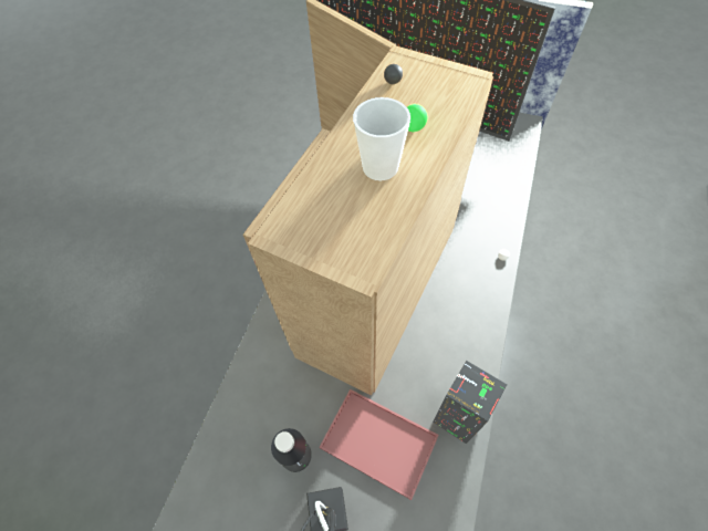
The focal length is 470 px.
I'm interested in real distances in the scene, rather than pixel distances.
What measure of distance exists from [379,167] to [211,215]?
1.630m

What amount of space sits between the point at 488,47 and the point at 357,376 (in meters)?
0.723

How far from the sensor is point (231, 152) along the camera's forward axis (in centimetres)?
231.2

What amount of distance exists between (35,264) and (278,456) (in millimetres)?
1769

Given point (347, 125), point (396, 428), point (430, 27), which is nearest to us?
point (347, 125)

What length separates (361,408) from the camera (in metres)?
0.936

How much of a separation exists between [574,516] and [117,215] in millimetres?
2152

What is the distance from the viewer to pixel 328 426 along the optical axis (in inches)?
36.37

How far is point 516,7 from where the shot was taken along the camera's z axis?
87.7 cm

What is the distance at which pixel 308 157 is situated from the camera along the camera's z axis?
692 millimetres

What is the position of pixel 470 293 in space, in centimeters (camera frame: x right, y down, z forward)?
(26.7, 6.4, 106.4)

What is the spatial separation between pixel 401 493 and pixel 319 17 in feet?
3.006

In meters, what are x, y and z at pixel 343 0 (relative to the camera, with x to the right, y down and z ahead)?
(-0.024, -0.600, 1.054)

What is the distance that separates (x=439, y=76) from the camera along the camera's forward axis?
77.6cm

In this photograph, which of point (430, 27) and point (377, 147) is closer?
point (377, 147)

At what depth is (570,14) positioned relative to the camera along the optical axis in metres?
1.097

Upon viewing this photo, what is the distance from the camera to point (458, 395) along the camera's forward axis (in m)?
0.753

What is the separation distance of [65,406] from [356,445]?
1.324 meters

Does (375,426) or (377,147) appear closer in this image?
(377,147)

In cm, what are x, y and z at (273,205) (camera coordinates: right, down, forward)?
(-11.2, -8.4, 64.9)

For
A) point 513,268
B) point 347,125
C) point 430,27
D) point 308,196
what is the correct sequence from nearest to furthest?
point 308,196, point 347,125, point 430,27, point 513,268

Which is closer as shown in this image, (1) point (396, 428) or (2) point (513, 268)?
(1) point (396, 428)

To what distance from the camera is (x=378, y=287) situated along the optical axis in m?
0.578
